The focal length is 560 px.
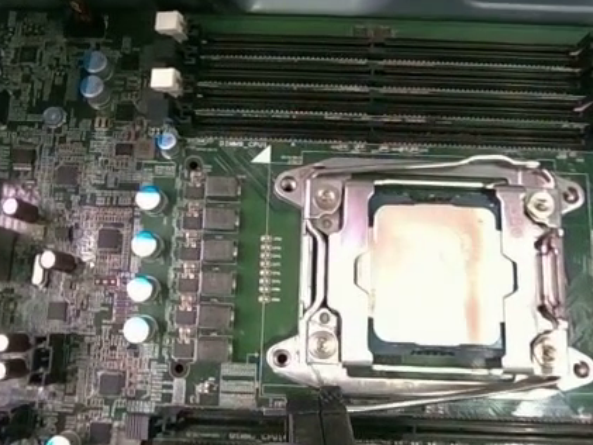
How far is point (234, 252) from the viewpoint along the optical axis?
0.179 m

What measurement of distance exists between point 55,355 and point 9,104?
8.8 centimetres

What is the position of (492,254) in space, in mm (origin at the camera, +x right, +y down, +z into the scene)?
(61, 10, 176)

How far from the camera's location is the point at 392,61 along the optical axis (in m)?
0.190

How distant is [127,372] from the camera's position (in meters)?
0.176

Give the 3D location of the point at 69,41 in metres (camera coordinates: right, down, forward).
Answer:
(-0.081, -0.064, 0.194)

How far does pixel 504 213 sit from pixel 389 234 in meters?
0.038

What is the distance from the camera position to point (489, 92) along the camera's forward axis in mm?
192

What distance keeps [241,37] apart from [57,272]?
0.100 metres

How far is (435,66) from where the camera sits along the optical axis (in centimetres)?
19.2

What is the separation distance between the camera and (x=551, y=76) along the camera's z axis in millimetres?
190

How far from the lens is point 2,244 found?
0.583 ft

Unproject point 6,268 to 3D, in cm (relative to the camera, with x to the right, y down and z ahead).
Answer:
(-9.4, 1.5, 17.9)

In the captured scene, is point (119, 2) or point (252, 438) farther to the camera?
point (119, 2)

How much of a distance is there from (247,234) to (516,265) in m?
0.086

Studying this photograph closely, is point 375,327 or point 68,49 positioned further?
point 68,49

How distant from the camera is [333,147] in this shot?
189mm

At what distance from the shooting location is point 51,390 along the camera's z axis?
174 millimetres

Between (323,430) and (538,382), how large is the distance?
80mm

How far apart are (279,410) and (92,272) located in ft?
0.243
